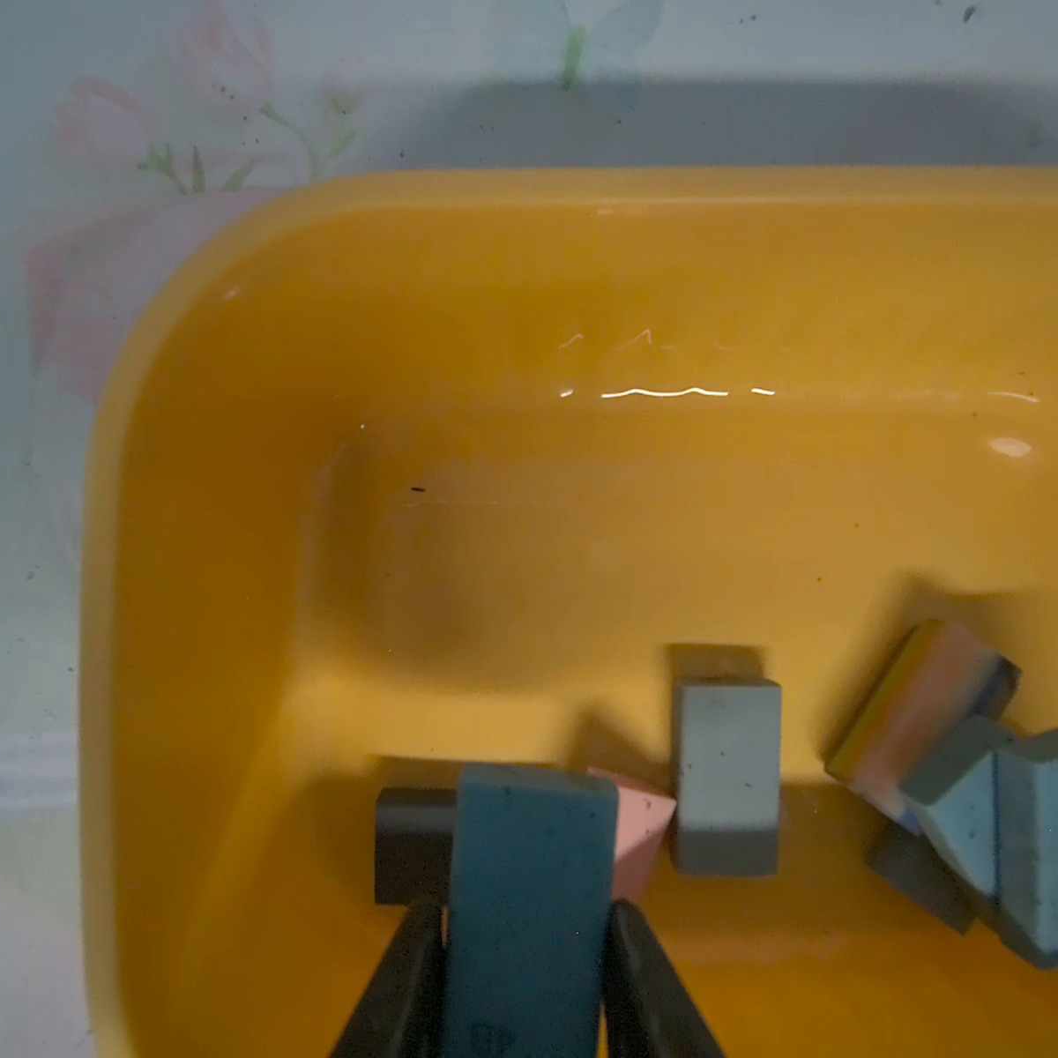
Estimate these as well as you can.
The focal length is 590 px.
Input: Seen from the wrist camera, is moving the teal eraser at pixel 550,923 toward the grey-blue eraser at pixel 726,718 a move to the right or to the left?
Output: right
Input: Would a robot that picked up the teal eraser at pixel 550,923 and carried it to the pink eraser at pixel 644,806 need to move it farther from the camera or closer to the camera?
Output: farther
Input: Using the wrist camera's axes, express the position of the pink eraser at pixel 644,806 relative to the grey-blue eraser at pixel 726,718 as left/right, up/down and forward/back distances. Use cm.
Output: left by 2.0cm; down by 1.9cm; back by 0.2cm
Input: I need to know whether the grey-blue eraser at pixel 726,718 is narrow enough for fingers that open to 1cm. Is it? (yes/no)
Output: no
